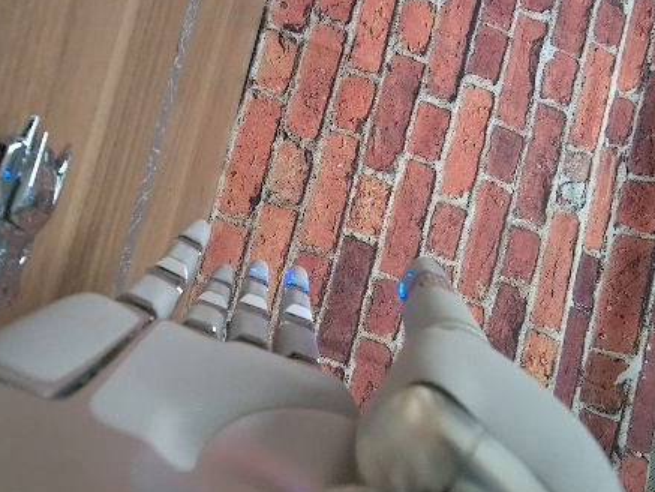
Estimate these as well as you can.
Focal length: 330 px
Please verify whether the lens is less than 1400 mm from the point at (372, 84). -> yes
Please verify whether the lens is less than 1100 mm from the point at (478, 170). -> yes
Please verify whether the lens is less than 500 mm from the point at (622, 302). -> no
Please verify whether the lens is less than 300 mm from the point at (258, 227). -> no
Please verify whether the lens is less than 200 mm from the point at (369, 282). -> no
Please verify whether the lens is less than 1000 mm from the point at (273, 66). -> yes
